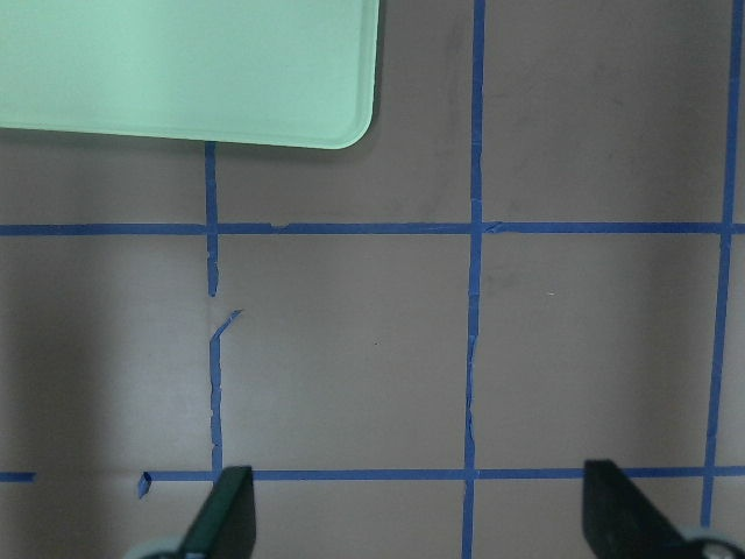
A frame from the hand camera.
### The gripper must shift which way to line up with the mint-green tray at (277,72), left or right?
left

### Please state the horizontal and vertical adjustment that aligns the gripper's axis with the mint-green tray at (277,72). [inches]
left 3.9, up 8.1

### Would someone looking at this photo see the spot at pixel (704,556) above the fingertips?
no

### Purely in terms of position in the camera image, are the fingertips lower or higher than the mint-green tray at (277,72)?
lower

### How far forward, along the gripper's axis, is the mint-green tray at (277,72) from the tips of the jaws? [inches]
13.1

